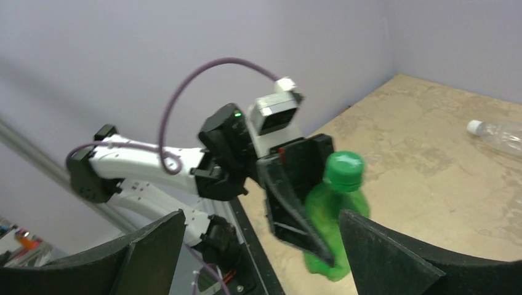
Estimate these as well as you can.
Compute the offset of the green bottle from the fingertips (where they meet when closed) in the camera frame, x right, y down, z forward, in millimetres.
(61, 13, 103)
